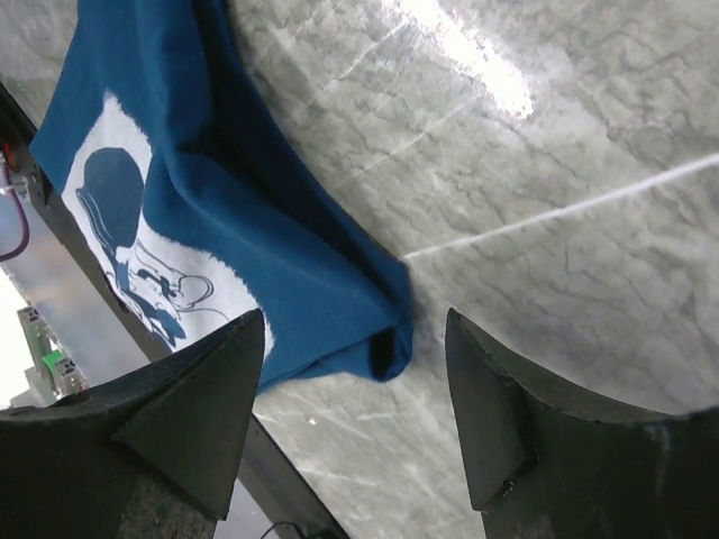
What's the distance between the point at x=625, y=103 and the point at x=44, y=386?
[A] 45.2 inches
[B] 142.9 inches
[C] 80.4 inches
[A] 45.2 inches
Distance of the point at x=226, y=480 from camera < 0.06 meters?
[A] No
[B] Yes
[A] No
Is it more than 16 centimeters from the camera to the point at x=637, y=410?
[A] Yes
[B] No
[B] No
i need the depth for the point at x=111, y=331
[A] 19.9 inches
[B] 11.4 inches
[A] 19.9 inches
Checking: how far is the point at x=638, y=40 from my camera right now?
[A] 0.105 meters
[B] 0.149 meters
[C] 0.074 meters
[A] 0.105 meters
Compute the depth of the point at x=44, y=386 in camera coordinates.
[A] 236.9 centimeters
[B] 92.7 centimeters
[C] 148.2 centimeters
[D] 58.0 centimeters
[B] 92.7 centimeters
